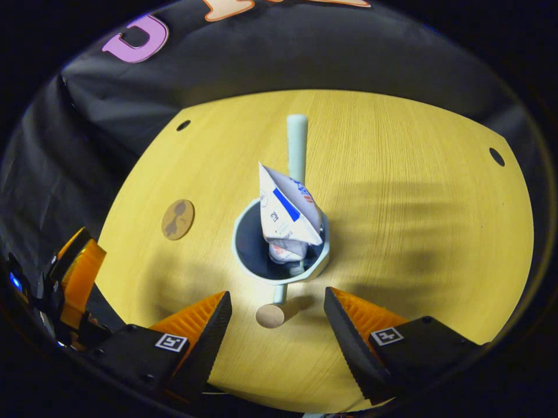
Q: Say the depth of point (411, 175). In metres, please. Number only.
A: 0.223
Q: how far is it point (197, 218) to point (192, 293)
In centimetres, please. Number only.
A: 14.2
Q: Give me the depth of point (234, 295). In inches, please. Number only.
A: 8.7
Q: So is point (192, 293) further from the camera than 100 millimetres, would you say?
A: yes
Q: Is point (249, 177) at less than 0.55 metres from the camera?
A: yes
